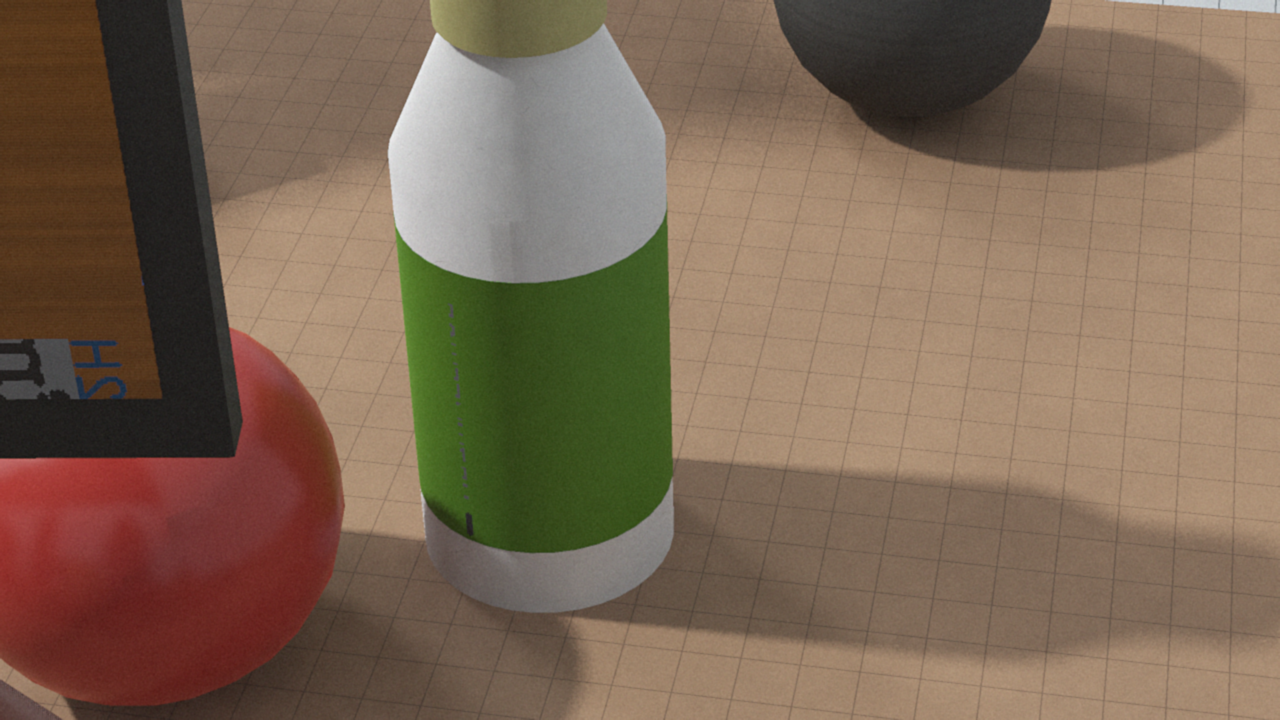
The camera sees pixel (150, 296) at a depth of 14.2 inches.
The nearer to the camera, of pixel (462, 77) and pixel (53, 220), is pixel (53, 220).
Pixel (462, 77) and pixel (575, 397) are 2.5 inches apart.
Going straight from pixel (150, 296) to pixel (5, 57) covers 1.6 inches.
